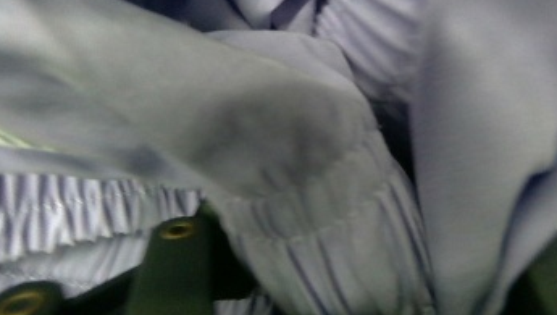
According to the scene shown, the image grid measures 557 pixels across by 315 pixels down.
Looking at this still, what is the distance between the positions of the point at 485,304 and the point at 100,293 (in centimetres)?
7.1

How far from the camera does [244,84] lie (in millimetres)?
68

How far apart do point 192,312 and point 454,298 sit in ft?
0.151

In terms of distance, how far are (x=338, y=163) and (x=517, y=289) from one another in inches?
1.55

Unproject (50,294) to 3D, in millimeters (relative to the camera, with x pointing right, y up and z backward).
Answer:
(-40, -24, -65)

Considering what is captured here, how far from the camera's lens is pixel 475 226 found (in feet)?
0.189

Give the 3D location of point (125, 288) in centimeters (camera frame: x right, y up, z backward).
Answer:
(-3.0, -2.6, -7.2)

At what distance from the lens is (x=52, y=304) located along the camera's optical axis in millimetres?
62

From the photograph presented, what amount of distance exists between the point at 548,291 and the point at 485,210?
0.017m

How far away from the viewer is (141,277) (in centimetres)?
6.8

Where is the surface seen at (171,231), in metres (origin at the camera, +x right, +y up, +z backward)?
(-0.024, -0.017, -0.081)

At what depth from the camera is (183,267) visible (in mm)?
71

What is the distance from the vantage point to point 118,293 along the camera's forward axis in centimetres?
7.1

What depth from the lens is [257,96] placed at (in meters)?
0.068

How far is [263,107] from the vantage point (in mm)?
68

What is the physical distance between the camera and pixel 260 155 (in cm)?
6.9
